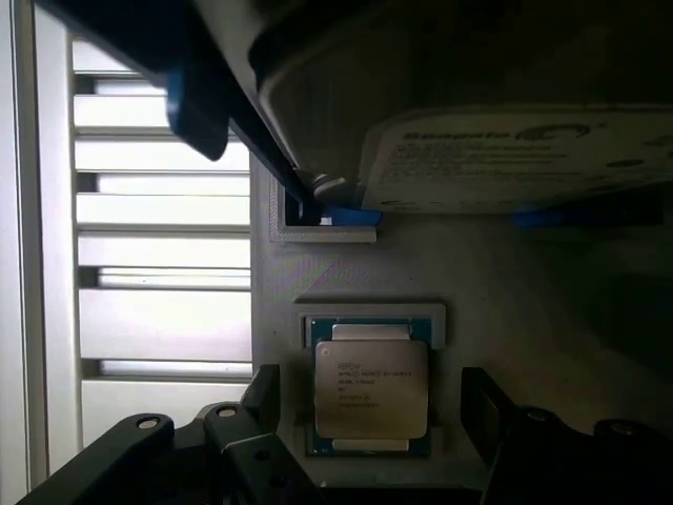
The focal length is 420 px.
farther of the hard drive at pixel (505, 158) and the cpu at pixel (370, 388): the cpu
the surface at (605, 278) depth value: 16.2 centimeters
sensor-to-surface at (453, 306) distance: 16.4 centimeters
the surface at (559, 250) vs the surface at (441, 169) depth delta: 9.0 centimeters
